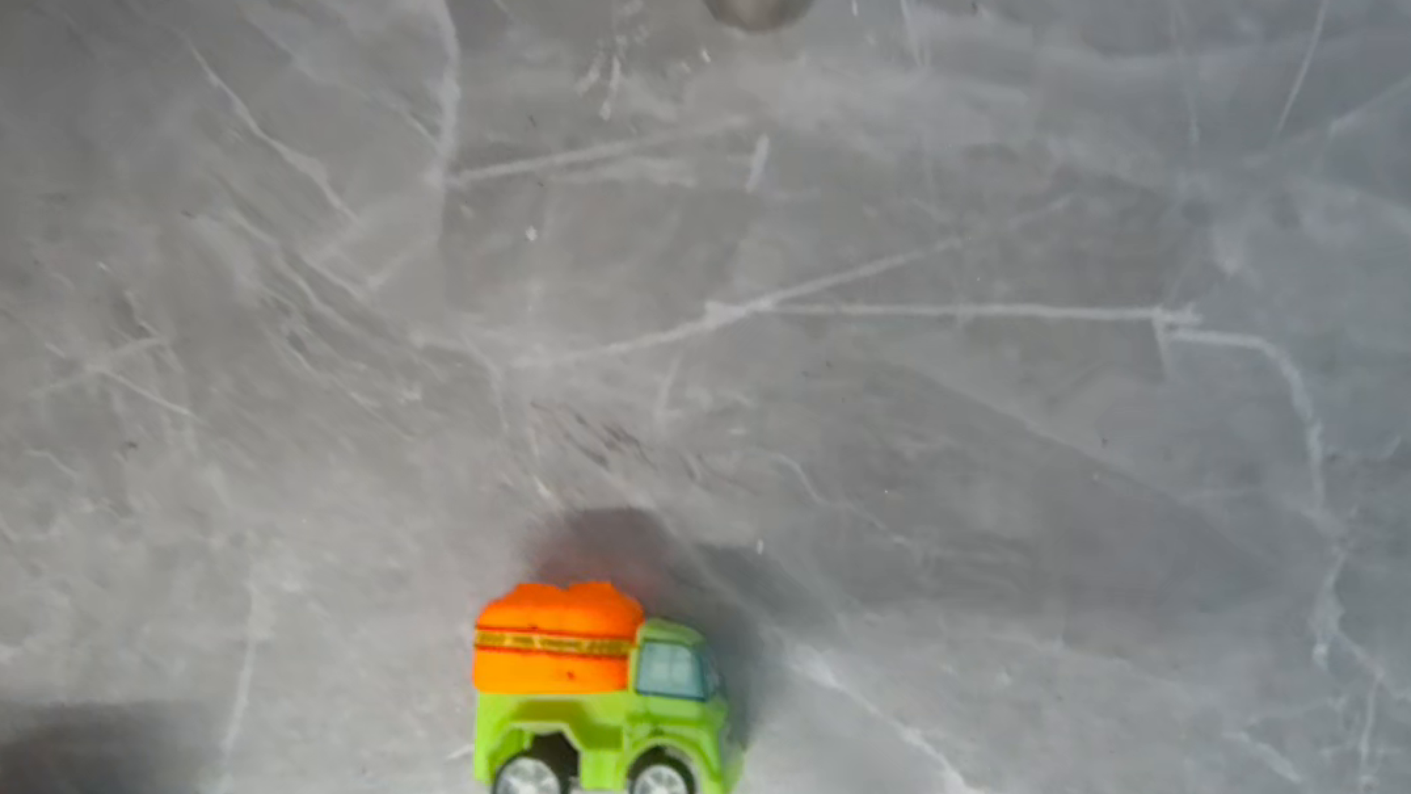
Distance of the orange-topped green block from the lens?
Depth: 15.5 cm.
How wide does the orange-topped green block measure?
Maybe 4.5 cm.
